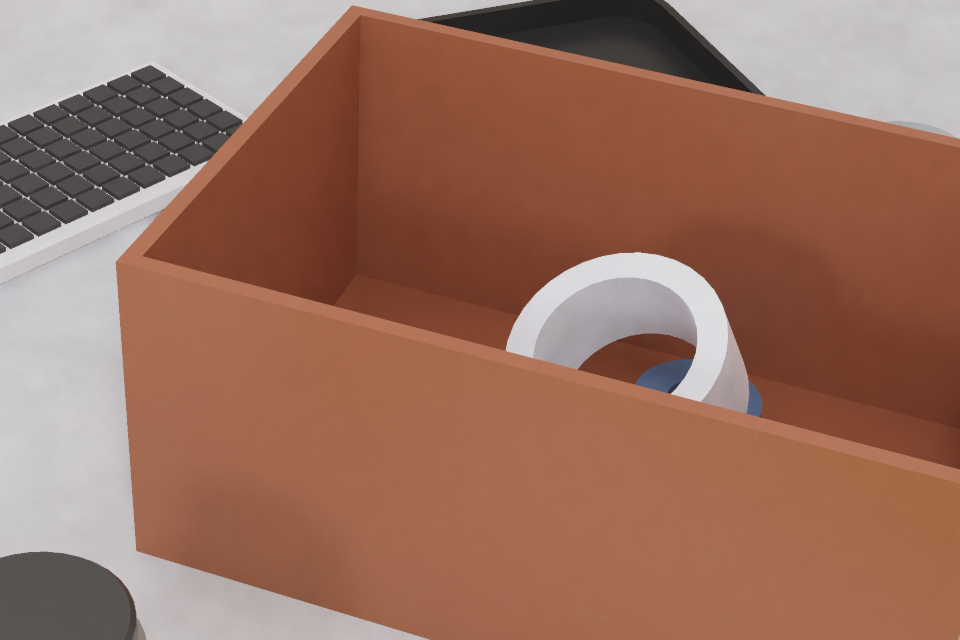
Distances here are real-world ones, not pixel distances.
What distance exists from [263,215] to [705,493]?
29.1 centimetres

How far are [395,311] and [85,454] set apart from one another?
0.658 ft

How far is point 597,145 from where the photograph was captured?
105.6 centimetres

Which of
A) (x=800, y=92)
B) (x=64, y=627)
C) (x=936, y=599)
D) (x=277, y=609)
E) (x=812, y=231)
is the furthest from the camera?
(x=800, y=92)

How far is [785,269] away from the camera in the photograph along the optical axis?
1.058 m

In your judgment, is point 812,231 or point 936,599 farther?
point 812,231

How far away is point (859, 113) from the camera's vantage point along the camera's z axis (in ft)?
4.407

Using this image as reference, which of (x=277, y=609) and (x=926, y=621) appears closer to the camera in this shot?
(x=926, y=621)

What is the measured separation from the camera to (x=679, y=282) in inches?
36.02

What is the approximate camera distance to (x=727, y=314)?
1.087 meters

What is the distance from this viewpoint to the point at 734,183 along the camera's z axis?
1040 mm

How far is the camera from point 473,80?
106.1cm

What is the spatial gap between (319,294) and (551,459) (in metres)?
0.296

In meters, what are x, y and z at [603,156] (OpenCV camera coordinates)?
(0.065, -0.086, 1.059)

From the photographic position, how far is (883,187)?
1.011m

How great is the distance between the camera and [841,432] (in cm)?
106.8

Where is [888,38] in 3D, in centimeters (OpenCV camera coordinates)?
(28.9, -19.9, 143.0)

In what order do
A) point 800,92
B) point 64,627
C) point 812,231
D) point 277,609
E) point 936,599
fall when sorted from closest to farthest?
point 64,627 < point 936,599 < point 277,609 < point 812,231 < point 800,92

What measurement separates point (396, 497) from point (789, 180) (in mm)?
280

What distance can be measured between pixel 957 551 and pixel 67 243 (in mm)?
576

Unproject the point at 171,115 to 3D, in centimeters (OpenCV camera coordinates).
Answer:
(-19.3, -12.8, 126.6)

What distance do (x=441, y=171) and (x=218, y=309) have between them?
0.262m

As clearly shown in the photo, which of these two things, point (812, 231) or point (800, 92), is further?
point (800, 92)
